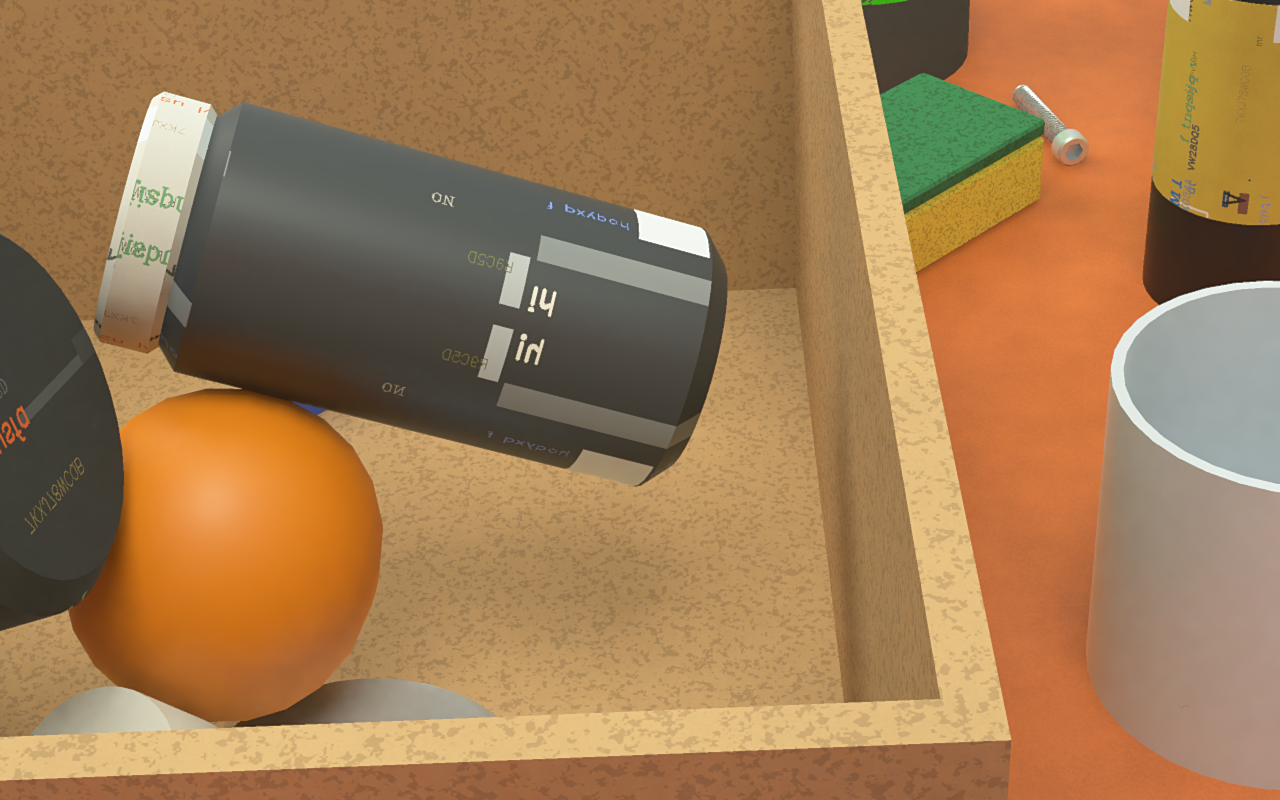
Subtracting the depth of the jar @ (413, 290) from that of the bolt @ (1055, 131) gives 12 inches.
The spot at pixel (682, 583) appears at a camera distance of 24 inches.
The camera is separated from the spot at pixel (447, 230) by 19 inches.
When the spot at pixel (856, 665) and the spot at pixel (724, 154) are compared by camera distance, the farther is the spot at pixel (724, 154).
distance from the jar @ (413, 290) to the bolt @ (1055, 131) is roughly 15 inches
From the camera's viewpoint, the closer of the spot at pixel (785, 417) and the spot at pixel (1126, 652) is the spot at pixel (1126, 652).
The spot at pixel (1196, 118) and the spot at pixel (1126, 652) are 8 inches apart.
